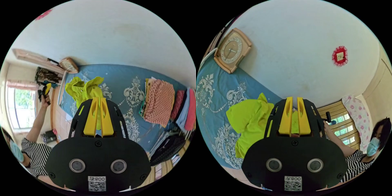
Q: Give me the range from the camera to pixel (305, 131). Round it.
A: 0.06 metres
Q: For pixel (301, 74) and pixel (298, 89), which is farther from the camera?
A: pixel (298, 89)
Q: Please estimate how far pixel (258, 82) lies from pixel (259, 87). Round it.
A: 0.08 metres
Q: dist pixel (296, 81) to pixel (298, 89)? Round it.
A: 0.16 metres
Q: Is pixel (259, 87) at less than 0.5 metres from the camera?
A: no
